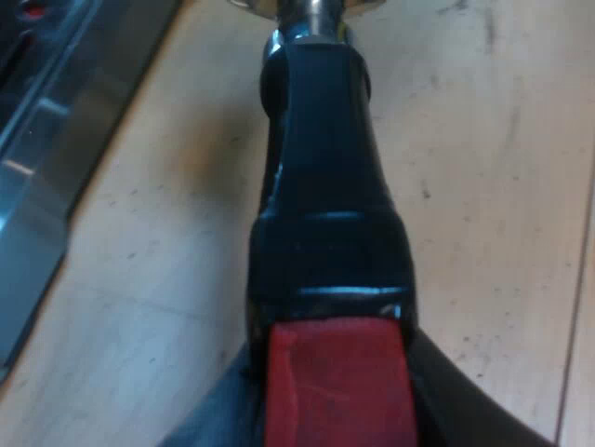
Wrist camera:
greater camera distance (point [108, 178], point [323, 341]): point [108, 178]
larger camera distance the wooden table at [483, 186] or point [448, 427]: the wooden table at [483, 186]
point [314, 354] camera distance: 7.9 cm
